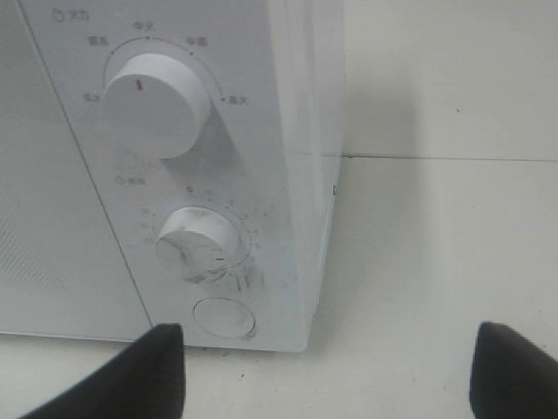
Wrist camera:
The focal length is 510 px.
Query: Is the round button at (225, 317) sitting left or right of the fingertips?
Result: left
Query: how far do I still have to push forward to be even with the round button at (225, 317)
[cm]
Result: 15.5
